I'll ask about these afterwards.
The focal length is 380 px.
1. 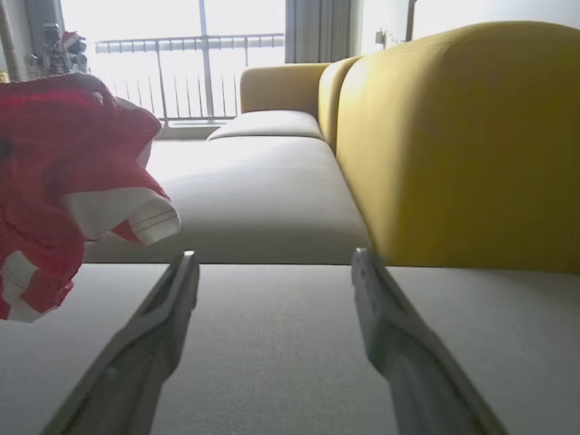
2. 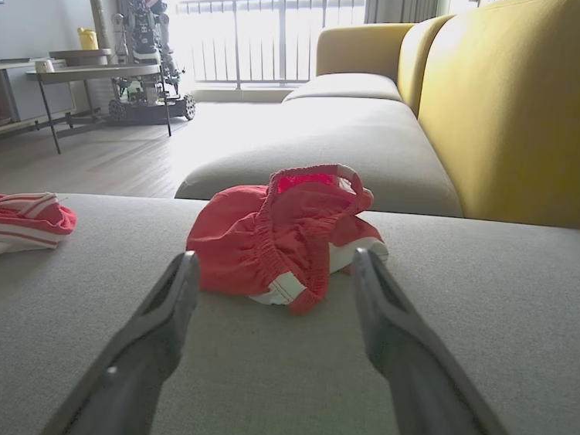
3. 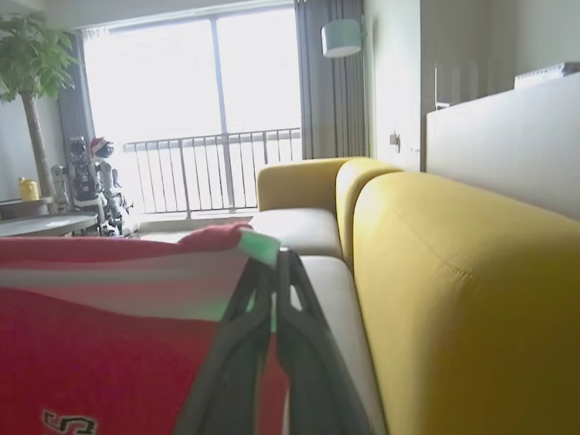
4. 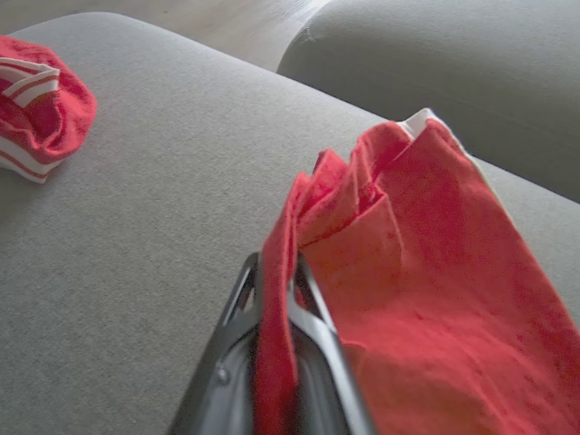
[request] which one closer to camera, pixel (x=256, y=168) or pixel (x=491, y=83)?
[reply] pixel (x=256, y=168)
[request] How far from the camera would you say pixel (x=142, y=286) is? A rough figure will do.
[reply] around 8 inches
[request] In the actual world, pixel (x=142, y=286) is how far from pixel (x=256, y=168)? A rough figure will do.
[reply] around 4 inches
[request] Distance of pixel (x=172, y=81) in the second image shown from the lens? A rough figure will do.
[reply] around 121 inches
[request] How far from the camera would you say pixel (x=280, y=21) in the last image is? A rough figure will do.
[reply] around 48 inches
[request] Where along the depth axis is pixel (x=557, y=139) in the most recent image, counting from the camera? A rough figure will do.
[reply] around 16 inches
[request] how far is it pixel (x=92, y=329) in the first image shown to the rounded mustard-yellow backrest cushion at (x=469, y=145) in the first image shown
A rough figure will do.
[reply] around 21 inches
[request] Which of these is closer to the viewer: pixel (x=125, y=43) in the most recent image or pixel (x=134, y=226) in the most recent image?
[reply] pixel (x=134, y=226) in the most recent image
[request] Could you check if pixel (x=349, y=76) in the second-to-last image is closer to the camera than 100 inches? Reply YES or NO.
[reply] NO
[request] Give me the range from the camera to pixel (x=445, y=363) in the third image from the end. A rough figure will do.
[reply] around 3 inches
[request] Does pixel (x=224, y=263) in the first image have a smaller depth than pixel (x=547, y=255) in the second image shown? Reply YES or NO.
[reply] NO
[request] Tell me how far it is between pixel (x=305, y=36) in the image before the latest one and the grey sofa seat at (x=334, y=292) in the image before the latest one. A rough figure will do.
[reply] around 122 inches
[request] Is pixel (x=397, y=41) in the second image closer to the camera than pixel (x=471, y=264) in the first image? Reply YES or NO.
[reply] NO
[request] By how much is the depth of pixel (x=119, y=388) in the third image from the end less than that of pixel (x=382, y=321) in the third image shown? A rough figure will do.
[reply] 30 inches
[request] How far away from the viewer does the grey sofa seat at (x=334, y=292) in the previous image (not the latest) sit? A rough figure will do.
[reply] around 46 inches
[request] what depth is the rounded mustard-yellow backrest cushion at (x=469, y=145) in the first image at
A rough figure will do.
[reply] around 22 inches
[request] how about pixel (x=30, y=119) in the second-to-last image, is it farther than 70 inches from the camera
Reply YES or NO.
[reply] YES
